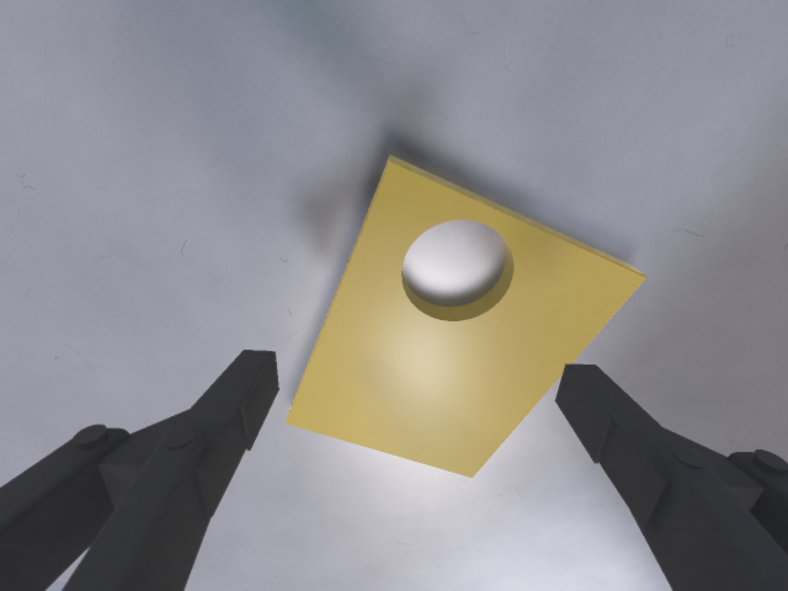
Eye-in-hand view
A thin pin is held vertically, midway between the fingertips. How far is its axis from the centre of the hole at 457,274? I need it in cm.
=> 2.0 centimeters
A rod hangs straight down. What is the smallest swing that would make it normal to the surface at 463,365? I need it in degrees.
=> 0 degrees
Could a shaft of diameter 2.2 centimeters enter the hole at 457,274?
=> yes
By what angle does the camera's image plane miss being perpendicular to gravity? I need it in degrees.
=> 29 degrees
